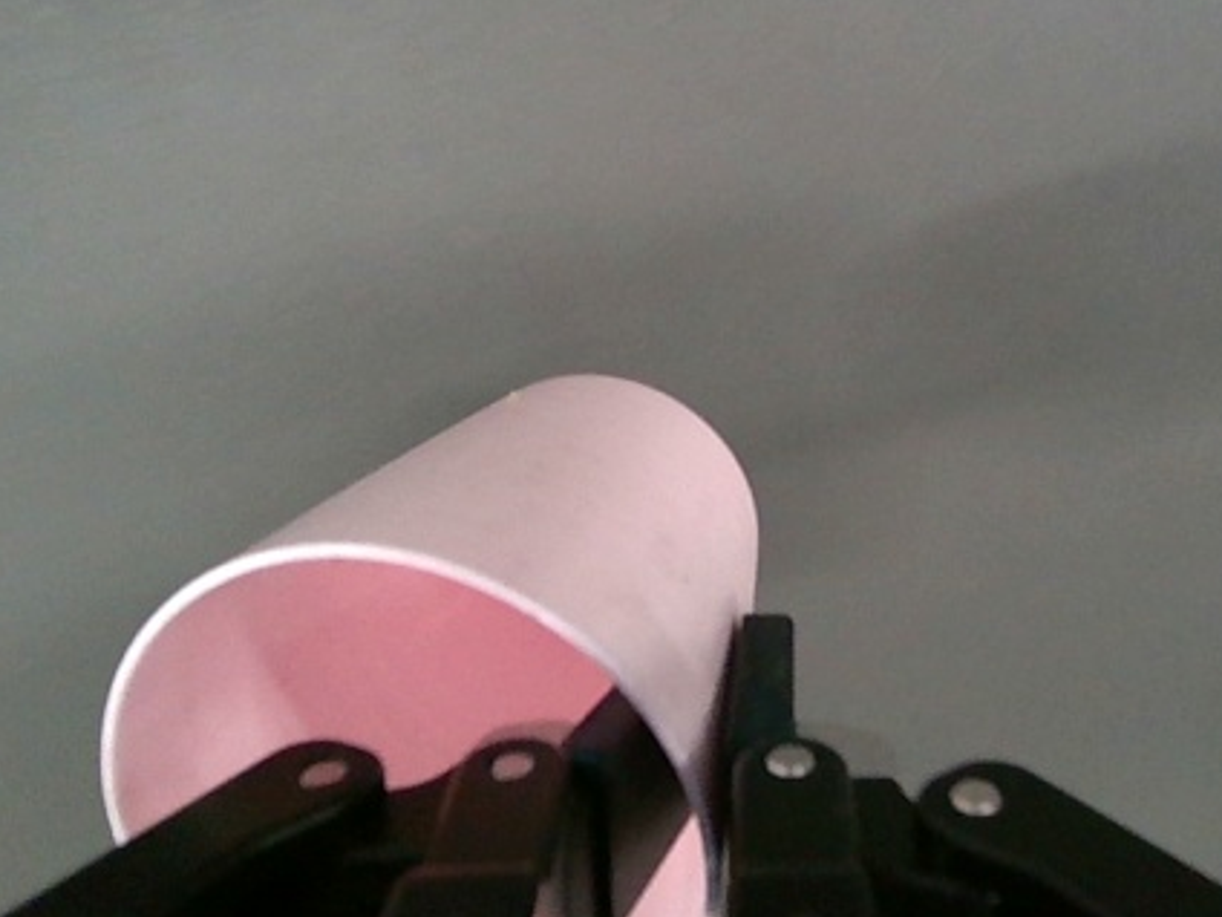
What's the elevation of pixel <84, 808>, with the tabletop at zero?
It's 0 cm up.
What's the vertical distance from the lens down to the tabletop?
The camera is at 30 cm.
